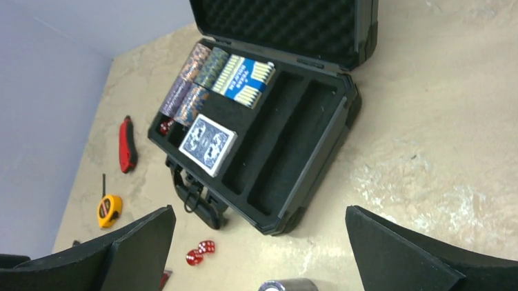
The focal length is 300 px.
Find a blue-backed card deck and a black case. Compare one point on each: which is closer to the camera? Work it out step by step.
Blue-backed card deck: at (209, 140), depth ≈ 43.7 cm
Black case: at (288, 16), depth ≈ 39.3 cm
Comparison: 39.3 < 43.7
Closer to the camera: black case
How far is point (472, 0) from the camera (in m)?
0.349
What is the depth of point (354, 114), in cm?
36.9
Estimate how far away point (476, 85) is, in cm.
31.8
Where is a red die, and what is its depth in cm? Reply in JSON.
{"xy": [207, 245], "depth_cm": 43.3}
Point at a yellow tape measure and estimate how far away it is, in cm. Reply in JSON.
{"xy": [110, 207], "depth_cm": 59.5}
